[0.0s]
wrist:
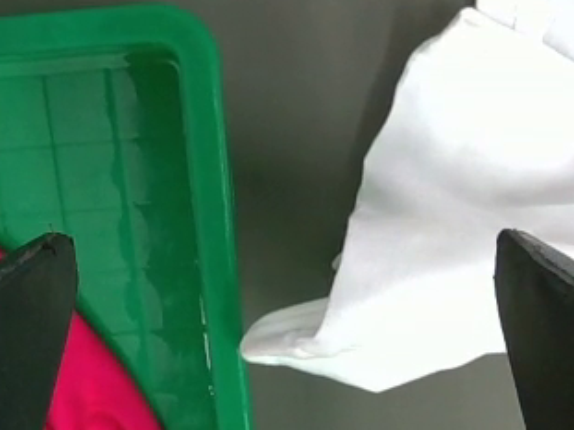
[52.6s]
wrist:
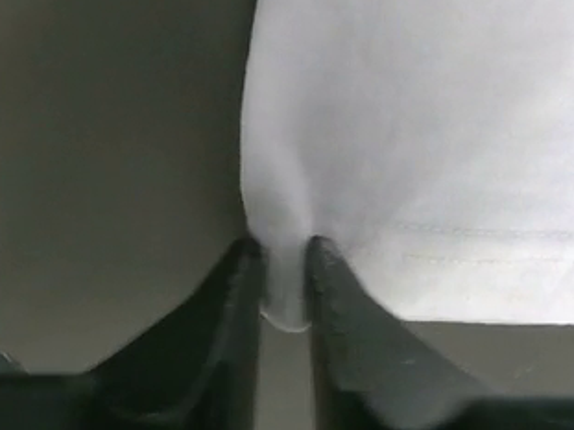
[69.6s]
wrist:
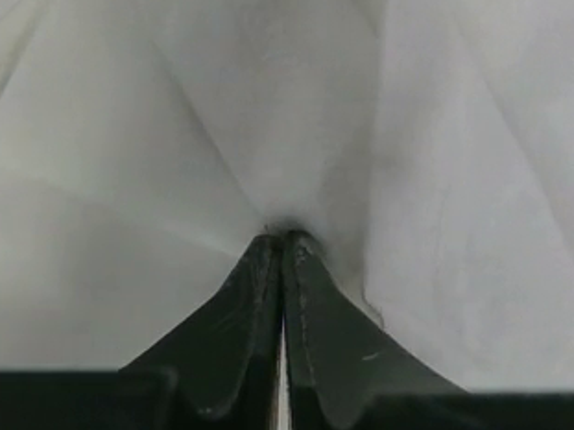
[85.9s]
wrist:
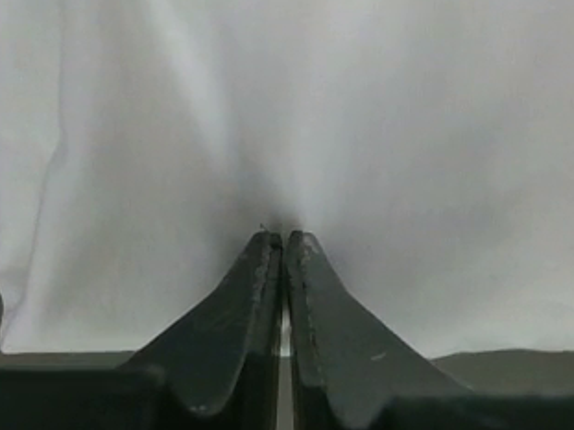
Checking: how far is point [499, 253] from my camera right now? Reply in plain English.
I'd say 0.162m.
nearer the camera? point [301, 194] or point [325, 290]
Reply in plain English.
Pretty sure it's point [325, 290].
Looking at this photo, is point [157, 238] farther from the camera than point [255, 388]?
Yep.
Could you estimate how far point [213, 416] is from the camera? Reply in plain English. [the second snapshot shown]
Maybe 0.070m.
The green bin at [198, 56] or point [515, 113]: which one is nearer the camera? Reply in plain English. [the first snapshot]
The green bin at [198, 56] is the nearer one.
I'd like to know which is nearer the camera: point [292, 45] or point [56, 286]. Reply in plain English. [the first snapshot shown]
That's point [56, 286].
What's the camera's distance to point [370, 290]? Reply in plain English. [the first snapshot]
0.235m from the camera.
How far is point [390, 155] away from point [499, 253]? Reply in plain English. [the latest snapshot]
0.036m
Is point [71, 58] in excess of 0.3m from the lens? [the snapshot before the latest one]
Nope.
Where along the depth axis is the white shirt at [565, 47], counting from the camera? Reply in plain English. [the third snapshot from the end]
It's 0.143m away.
